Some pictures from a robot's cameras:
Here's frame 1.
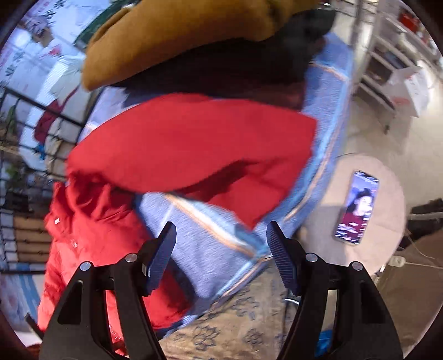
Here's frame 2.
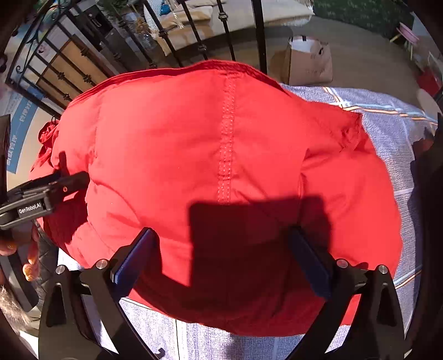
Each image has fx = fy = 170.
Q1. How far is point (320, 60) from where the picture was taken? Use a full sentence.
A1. Looking through the camera, point (320, 60) is about 58.2 centimeters away.

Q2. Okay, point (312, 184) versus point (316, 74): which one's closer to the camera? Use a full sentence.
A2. Of point (312, 184) and point (316, 74), the shallower in depth is point (312, 184).

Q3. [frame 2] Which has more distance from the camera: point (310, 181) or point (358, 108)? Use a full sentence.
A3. When point (358, 108) and point (310, 181) are compared by camera distance, the farther is point (358, 108).

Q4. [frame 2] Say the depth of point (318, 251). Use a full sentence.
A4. Looking through the camera, point (318, 251) is about 7.8 centimeters away.

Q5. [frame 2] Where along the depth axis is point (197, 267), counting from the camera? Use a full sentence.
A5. The distance between the lens and point (197, 267) is 10.6 centimeters.

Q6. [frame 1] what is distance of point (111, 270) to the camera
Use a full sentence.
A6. Seen from the camera, point (111, 270) lies at a depth of 6.5 centimeters.

